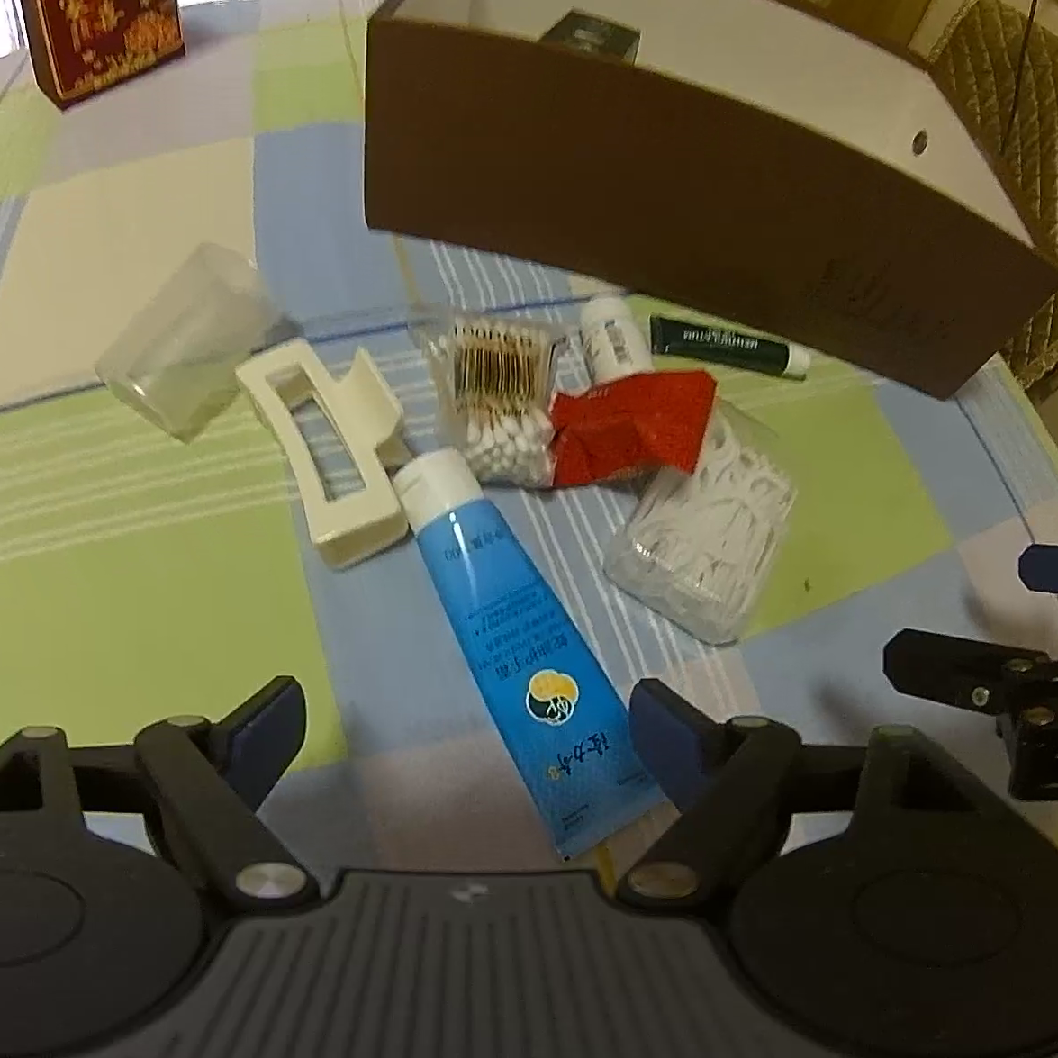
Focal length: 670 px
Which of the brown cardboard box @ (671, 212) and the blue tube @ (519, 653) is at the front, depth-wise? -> the blue tube
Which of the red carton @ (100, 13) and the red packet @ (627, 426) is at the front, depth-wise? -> the red packet
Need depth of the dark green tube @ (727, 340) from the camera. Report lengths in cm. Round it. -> about 29 centimeters
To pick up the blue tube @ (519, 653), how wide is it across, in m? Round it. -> about 0.04 meters
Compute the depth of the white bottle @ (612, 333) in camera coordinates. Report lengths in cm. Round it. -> about 27 centimeters
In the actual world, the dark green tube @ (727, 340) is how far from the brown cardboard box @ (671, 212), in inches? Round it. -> about 3 inches
